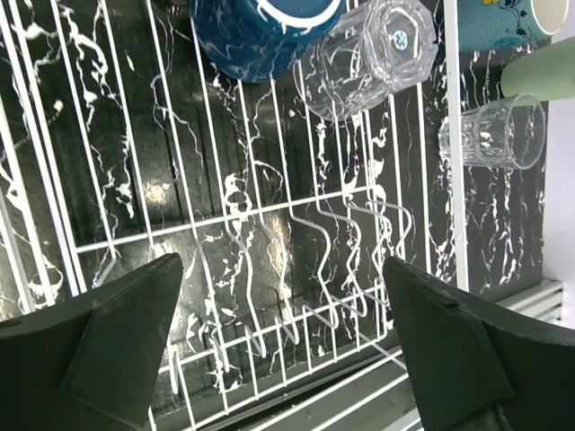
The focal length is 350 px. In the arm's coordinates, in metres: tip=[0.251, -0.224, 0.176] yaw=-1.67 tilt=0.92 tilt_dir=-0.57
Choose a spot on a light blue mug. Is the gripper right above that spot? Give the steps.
Light blue mug: pixel (499, 16)
Where the gripper would land: (183, 227)
Error right in the image ≈ 0.309 m
Error up in the image ≈ 0.218 m
Image right, in the arm's axes = (cos(yaw), sin(yaw)) = (cos(-1.67), sin(-1.67)) = (-0.099, -0.995)
Image up, in the arm's axes = (-sin(yaw), cos(yaw)) = (0.995, -0.099)
Move = error right * image right + error up * image up = 0.309 * (-0.099, -0.995) + 0.218 * (0.995, -0.099) = (0.186, -0.329) m
New position = tip + move = (0.251, -0.224) + (0.186, -0.329) = (0.437, -0.553) m
Length of the move = sqrt(0.186^2 + (-0.329)^2) = 0.378 m
Lined up (within 0.02 m)? 0.378 >= 0.02, so no
